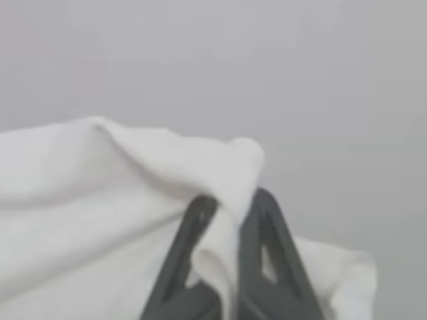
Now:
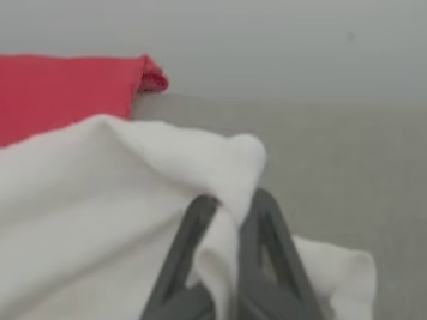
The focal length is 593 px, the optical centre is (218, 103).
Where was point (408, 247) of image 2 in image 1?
out of view
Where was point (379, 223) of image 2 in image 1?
out of view
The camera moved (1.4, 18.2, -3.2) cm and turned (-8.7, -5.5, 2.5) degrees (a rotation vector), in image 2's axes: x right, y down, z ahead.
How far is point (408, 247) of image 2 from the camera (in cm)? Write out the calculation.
Same point in image 1: out of view, so can't triangulate
Estimated depth ≈ 28.0 cm
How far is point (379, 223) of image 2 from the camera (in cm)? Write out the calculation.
Same point in image 1: out of view, so can't triangulate
Estimated depth ≈ 28.9 cm
